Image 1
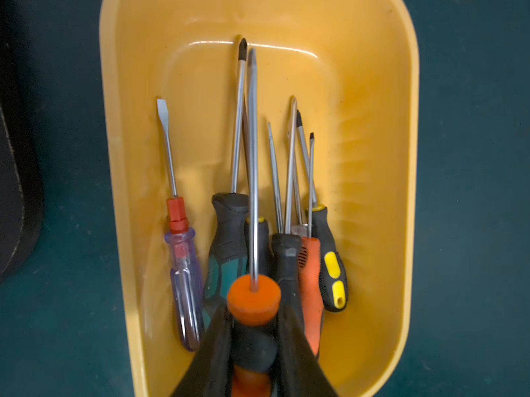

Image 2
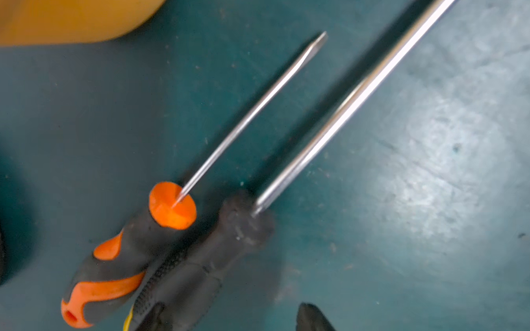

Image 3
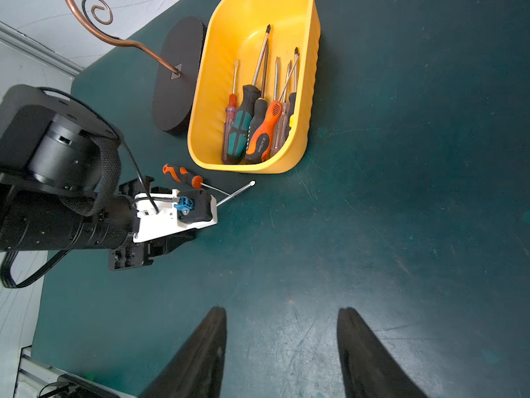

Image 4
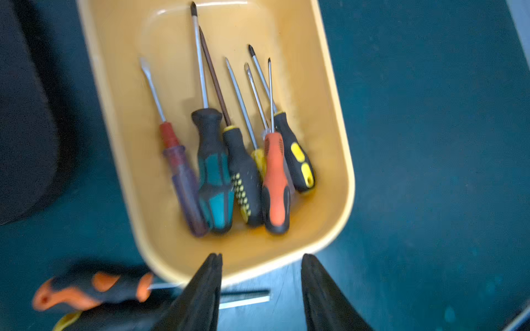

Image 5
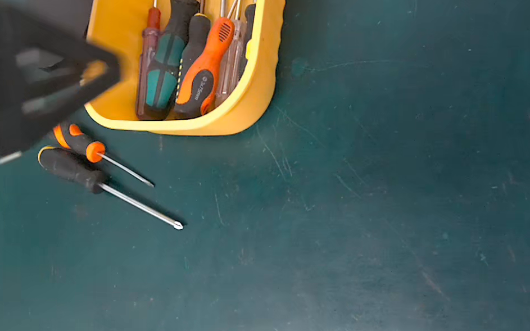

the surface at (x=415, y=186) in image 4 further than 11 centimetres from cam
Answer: Yep
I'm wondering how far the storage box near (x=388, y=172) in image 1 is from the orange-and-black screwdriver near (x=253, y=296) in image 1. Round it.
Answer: That's roughly 11 centimetres.
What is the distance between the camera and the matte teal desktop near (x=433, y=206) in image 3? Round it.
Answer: The depth is 22 centimetres.
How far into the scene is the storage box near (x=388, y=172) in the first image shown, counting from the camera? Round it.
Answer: 14 centimetres or so.
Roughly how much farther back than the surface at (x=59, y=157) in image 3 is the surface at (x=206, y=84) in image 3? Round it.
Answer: Just about 14 centimetres.
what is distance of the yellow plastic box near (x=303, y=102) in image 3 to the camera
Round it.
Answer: Depth: 26 centimetres.
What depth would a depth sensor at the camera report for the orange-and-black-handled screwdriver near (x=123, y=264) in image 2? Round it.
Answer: Estimated at 10 centimetres.
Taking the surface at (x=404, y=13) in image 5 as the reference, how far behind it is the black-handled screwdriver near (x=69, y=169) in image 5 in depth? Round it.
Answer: by 6 centimetres
